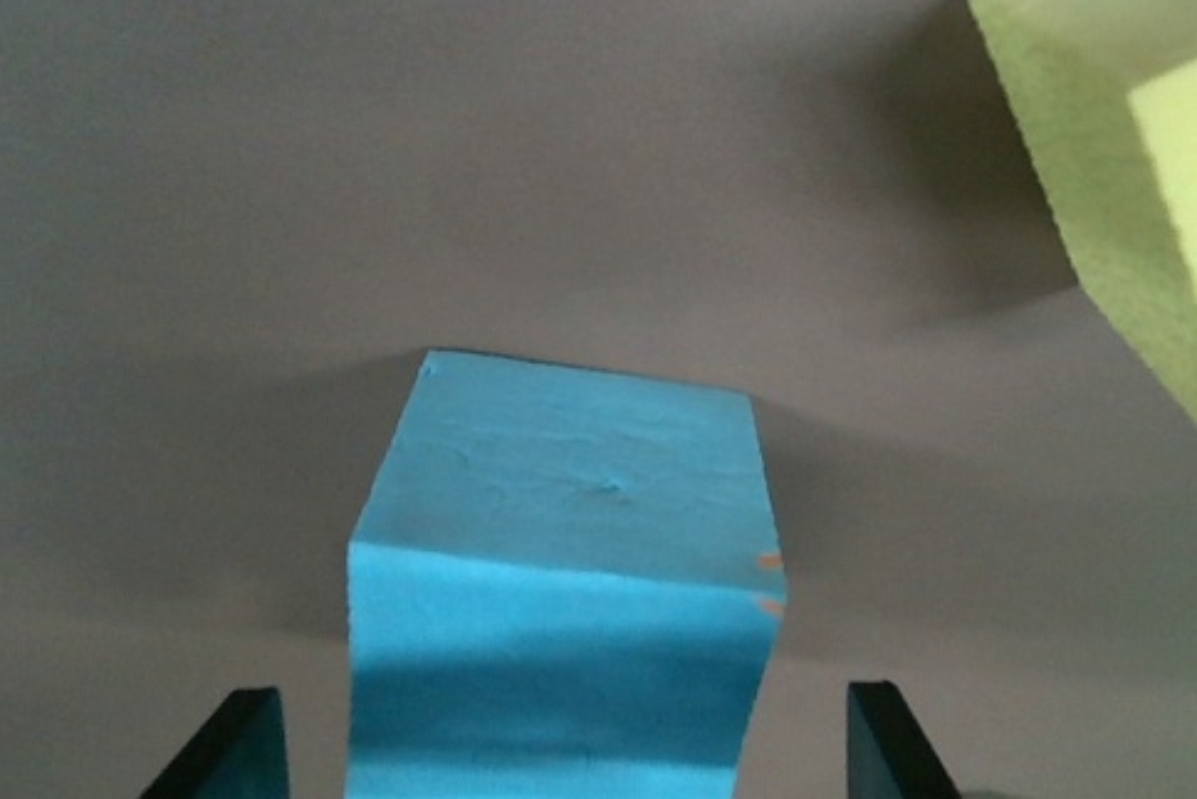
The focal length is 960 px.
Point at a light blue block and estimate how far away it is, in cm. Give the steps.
Location: (557, 604)
Edge pixels: (347, 585), (777, 627)
Size in the image = √((777 - 347)² + (627 - 585)²) = 432 px
Real size ≈ 5.8 cm
Depth = focal length × real size / size in the image = 960 × 5.8 / 432 = 12.9 cm
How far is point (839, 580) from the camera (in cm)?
20.5
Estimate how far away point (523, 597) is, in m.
0.127
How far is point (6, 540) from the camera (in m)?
0.210
